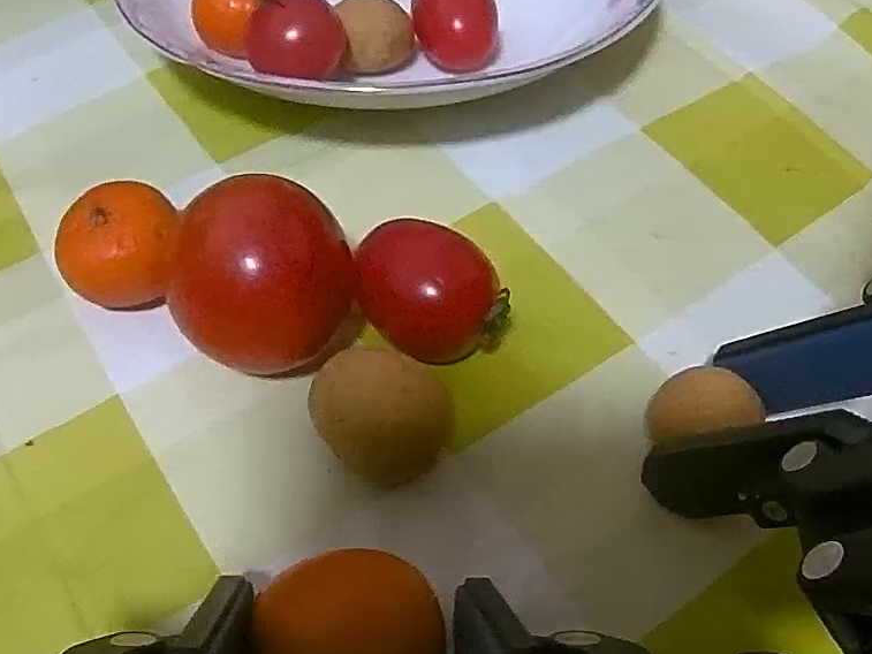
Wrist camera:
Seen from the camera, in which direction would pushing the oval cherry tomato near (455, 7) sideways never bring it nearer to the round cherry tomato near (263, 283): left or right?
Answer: right
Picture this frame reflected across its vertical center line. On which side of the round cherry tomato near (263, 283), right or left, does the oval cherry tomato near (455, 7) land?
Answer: left
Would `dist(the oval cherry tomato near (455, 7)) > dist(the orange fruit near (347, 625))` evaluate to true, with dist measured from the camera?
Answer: yes
